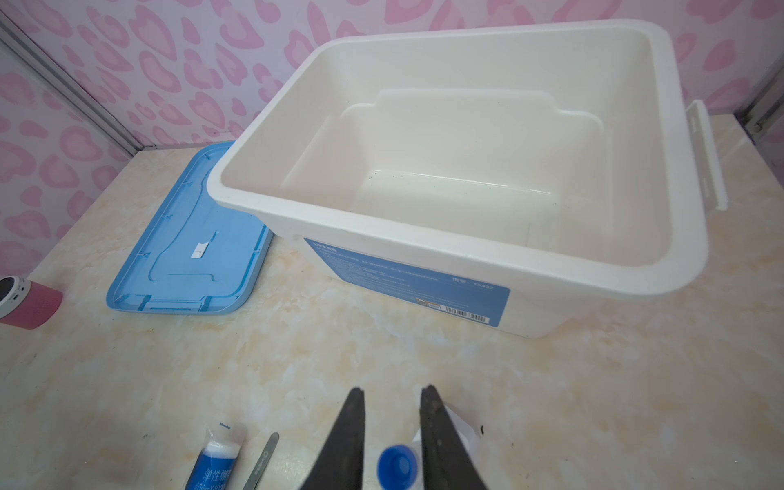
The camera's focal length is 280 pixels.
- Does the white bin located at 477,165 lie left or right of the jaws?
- right
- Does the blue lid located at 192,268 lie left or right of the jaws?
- left
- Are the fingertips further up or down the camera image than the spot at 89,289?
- down
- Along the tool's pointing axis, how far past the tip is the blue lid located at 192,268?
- approx. 0.300 metres
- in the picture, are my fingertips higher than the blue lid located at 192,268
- no
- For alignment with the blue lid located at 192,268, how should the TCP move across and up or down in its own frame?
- left by 0.296 metres and down by 0.129 metres
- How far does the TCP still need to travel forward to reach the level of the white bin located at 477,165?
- approx. 0.308 metres
